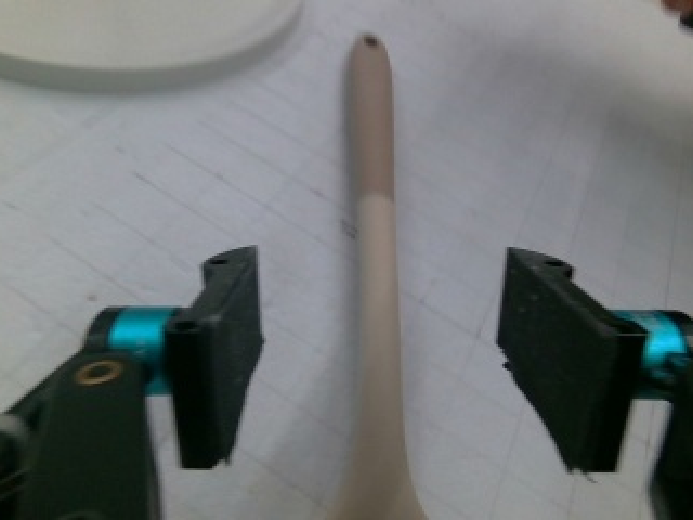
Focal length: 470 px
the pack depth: No pack in view.
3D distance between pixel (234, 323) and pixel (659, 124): 31.9 centimeters.
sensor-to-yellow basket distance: Yellow basket not visible.
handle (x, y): (377, 217)
